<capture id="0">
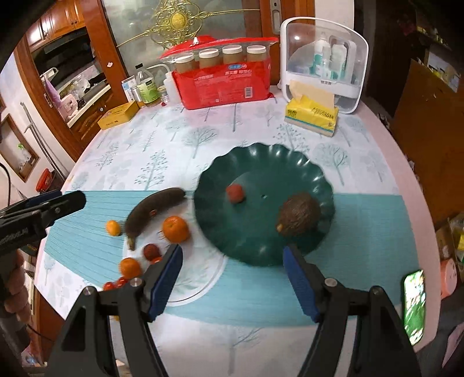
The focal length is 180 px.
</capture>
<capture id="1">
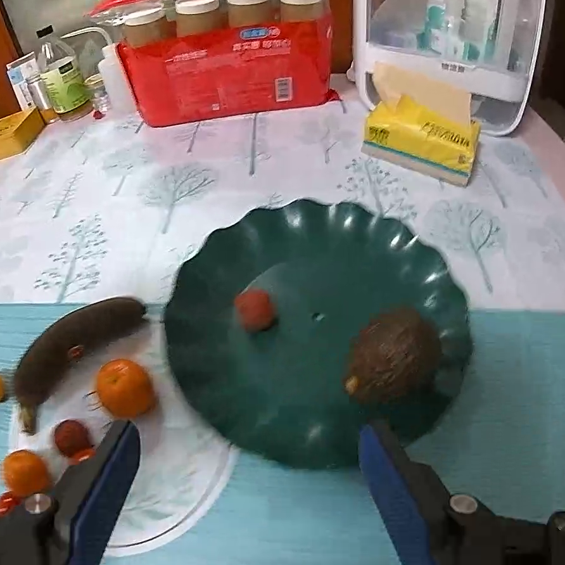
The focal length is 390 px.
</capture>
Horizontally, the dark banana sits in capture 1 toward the left.
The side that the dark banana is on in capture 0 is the left.
